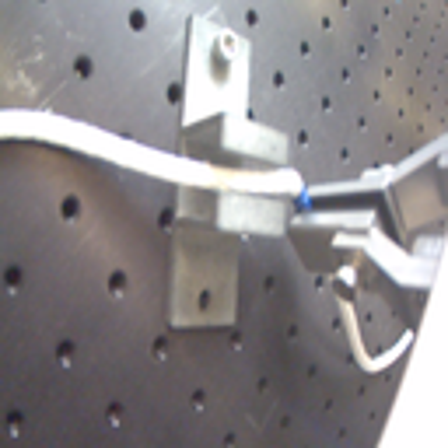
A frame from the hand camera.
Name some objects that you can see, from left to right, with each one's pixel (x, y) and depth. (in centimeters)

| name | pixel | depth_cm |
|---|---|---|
| white cable | [15, 124] | 9.2 |
| metal bracket | [215, 92] | 13.5 |
| metal bolt | [225, 47] | 13.7 |

